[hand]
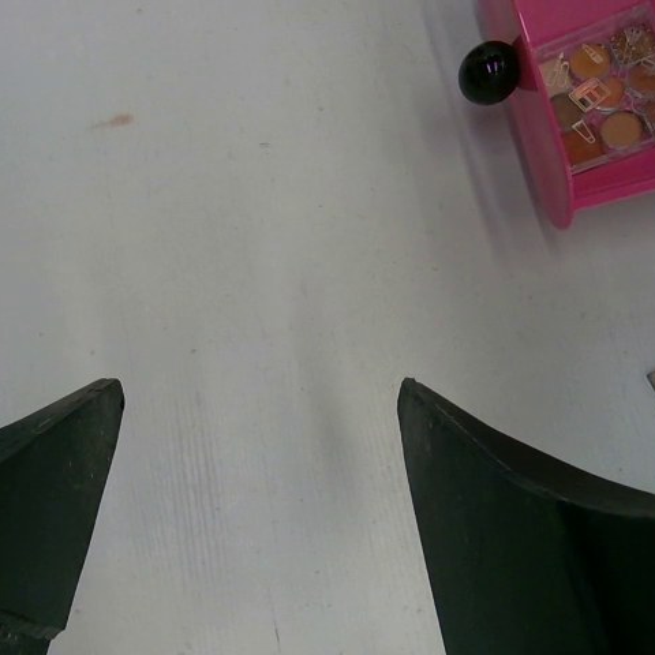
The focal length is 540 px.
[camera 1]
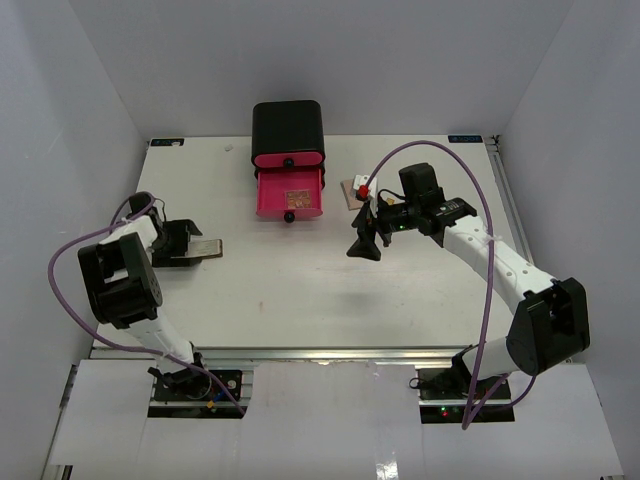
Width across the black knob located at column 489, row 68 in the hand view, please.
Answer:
0.030 m
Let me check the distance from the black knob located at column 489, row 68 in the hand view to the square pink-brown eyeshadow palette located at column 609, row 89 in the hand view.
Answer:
0.067 m
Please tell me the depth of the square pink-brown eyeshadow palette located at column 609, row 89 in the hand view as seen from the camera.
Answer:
0.273 m
